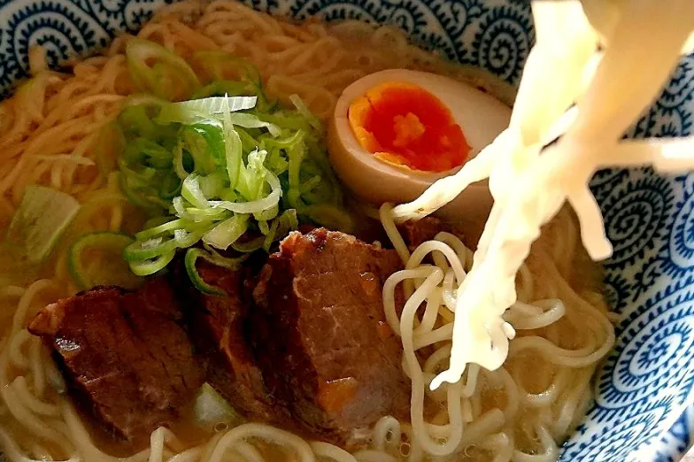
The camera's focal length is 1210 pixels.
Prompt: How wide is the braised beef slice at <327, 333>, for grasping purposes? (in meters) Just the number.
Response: 0.033

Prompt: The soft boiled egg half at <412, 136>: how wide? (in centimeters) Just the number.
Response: 4.6

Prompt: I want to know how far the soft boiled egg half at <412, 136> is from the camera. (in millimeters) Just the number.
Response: 342

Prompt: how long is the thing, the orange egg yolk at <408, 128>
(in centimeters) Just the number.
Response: 3.6

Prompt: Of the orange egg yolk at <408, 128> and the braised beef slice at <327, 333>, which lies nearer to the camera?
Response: braised beef slice

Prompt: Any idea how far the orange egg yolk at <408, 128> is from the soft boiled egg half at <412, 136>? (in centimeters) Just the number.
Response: 0.3

